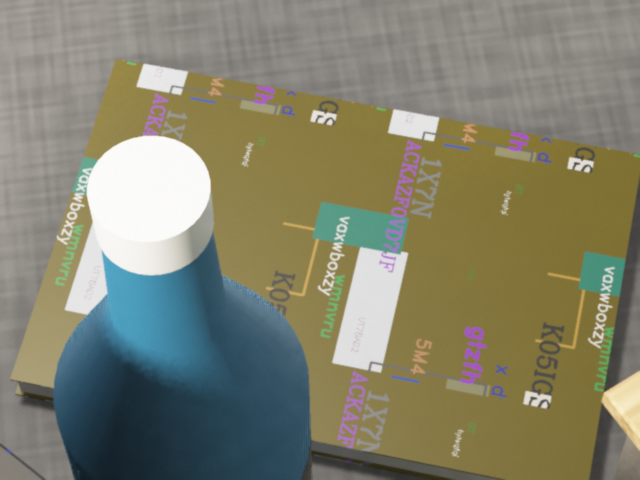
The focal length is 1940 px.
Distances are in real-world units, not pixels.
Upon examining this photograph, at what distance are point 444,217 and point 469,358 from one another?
6.5 cm

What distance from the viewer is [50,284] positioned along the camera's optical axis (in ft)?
2.575

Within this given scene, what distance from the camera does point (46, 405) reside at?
0.775 metres

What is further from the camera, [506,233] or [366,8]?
[366,8]

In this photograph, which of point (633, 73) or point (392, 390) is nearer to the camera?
point (392, 390)

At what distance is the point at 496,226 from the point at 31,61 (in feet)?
0.726

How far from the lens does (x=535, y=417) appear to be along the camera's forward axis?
0.755 metres

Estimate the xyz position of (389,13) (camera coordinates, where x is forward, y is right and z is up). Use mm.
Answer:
(867, 31, 101)

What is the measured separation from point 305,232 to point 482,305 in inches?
3.11

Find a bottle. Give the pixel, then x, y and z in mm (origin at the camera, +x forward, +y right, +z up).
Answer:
(176, 341), at (514, -38, -27)

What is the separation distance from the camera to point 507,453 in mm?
748

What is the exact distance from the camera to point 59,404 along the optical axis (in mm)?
567

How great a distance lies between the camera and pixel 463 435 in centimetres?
75.1

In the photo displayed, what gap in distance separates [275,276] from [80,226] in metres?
0.084

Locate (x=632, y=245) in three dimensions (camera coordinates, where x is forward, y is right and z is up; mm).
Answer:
(809, 131, -2)

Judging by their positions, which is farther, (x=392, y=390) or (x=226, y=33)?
(x=226, y=33)

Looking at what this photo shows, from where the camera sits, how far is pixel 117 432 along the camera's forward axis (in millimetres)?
544

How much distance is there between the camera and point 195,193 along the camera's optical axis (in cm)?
47.3
